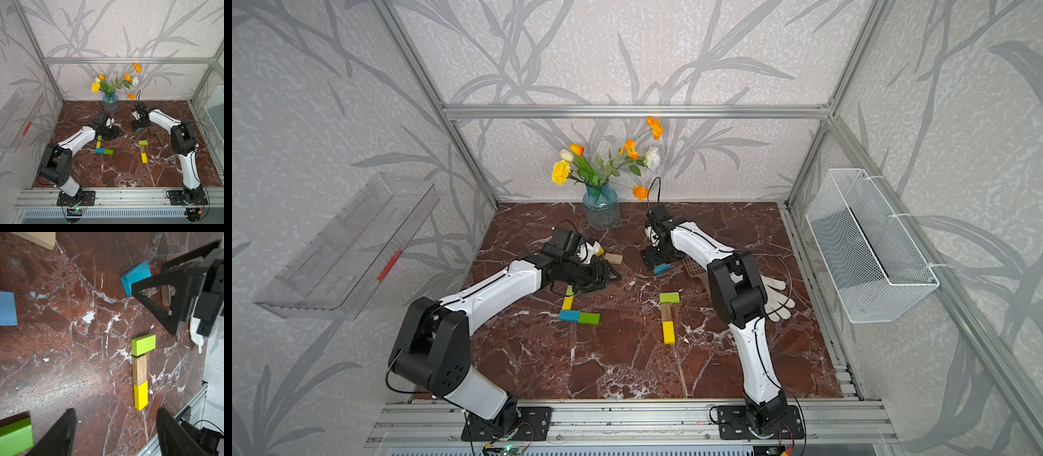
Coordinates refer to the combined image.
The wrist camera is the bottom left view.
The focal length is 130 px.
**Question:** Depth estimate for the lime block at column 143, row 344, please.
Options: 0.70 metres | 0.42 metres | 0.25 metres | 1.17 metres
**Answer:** 0.25 metres

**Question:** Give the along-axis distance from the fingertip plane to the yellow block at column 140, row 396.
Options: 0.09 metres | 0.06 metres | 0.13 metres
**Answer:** 0.13 metres

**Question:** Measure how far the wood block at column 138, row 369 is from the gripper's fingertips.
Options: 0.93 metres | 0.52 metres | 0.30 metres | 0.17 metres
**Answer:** 0.17 metres

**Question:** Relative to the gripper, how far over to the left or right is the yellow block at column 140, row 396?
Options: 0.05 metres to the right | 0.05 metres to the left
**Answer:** 0.05 metres to the right

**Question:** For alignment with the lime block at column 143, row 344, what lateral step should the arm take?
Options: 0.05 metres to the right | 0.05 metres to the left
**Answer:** 0.05 metres to the right

